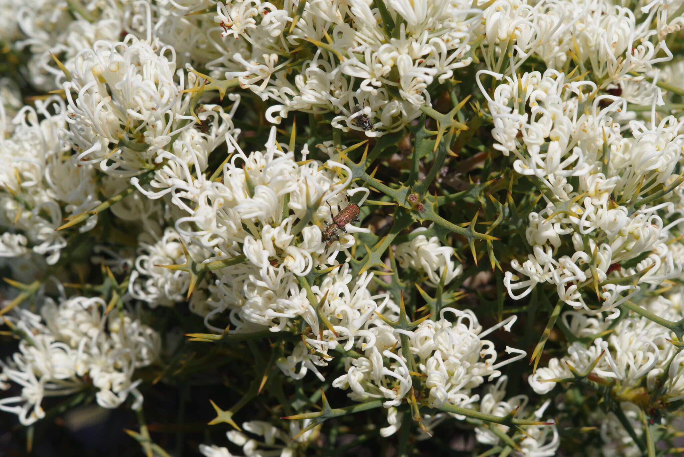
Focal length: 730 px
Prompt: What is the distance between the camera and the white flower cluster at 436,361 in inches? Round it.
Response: 6 inches

